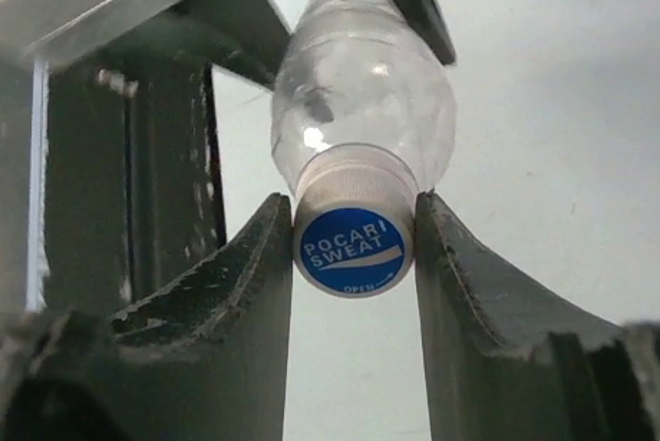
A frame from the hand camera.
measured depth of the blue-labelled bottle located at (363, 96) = 171 millimetres
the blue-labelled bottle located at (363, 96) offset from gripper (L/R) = right 2 millimetres
